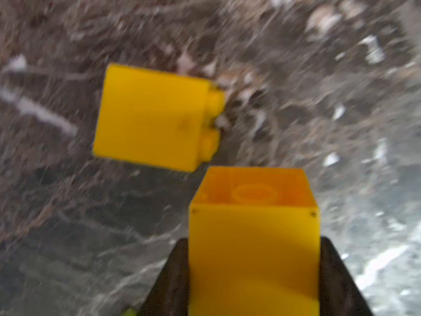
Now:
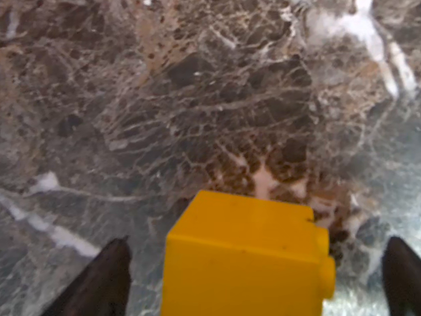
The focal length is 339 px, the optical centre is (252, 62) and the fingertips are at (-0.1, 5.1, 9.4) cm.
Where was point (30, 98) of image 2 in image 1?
out of view
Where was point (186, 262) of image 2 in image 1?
[117, 81]
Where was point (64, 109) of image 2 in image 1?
[36, 8]
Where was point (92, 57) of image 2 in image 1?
out of view
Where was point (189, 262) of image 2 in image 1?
[119, 81]
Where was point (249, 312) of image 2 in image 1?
[159, 116]
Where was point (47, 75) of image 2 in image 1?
out of view
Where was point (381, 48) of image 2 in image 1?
out of view
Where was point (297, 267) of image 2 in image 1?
[192, 87]
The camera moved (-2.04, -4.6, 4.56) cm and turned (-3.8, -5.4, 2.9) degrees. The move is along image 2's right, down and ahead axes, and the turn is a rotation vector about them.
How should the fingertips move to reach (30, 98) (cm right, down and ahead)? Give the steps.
Match in image 1: out of view, so can't triangulate
Estimated depth: about 12.5 cm
Right of the camera = (x - centre x) * depth / focal length = (30 - 252) * 12.5 / 339 = -8.2 cm
Down from the camera = (y - centre y) * depth / focal length = (98 - 62) * 12.5 / 339 = 1.3 cm
Offset = (right, down, depth) - fingertips = (-8.2, 1.3, 12.5) - (-0.1, 5.1, 9.4) = (-8.1, -3.8, 3.1) cm
Between the fingers? no
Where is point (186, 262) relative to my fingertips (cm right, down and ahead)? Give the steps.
Match in image 1: (117, 81)
Lens distortion: small
Without the rotation = (117, 81) rotated by (3.8, 5.4, -2.9) degrees = (154, 64)
Parallax in y = 64 - 262 = -198 px
Pixels from centre = 64 - 62 = 2 px
Depth = (focal length * move down - pixels from centre * move ahead) / parallax = (339 * (-4.6) - 2 * 4.56) / (-198) = (-1559.4 - 9.12) / (-198) = -1568.52 / (-198) = 7.9 cm
Right of the camera: about -1.6 cm
Down from the camera: about 4.4 cm
Offset = (right, down, depth) - fingertips = (-1.6, 4.4, 7.9) - (-0.1, 5.1, 9.4) = (-1.5, -0.7, -1.5) cm
Between the fingers? maybe
